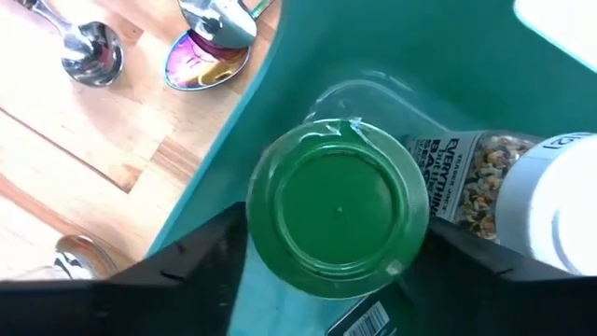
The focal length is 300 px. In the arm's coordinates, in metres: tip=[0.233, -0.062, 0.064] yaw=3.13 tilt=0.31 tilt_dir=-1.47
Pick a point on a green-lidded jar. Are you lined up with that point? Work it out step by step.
Green-lidded jar: pixel (338, 210)
Where the gripper would land: (326, 217)
Offset right in the image ≈ 0.001 m
Offset up in the image ≈ 0.008 m
Image right, in the arm's axes = (cos(yaw), sin(yaw)) = (cos(3.13), sin(3.13)) = (-1.000, 0.012)
Image up, in the arm's axes = (-sin(yaw), cos(yaw)) = (-0.012, -1.000)
Move = offset right × image right + offset up × image up = 0.001 × (-1.000, 0.012) + 0.008 × (-0.012, -1.000) = (-0.001, -0.008) m
New position = tip + move = (0.233, -0.062) + (-0.001, -0.008) = (0.232, -0.070) m
Length of the move = √((-0.001)² + (-0.008)²) = 0.008 m
Lined up (within 0.02 m)? 0.008 < 0.02, so yes
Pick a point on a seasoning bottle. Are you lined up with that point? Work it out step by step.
Seasoning bottle: pixel (485, 177)
Where the gripper would land: (326, 217)
Offset right in the image ≈ 0.053 m
Offset up in the image ≈ 0.016 m
Image right, in the arm's axes = (cos(yaw), sin(yaw)) = (cos(3.13), sin(3.13)) = (-1.000, 0.012)
Image up, in the arm's axes = (-sin(yaw), cos(yaw)) = (-0.012, -1.000)
Move = offset right × image right + offset up × image up = 0.053 × (-1.000, 0.012) + 0.016 × (-0.012, -1.000) = (-0.053, -0.015) m
New position = tip + move = (0.233, -0.062) + (-0.053, -0.015) = (0.180, -0.077) m
Length of the move = √((-0.053)² + (-0.015)²) = 0.055 m
Lined up (within 0.02 m)? 0.055 ≥ 0.02, so no
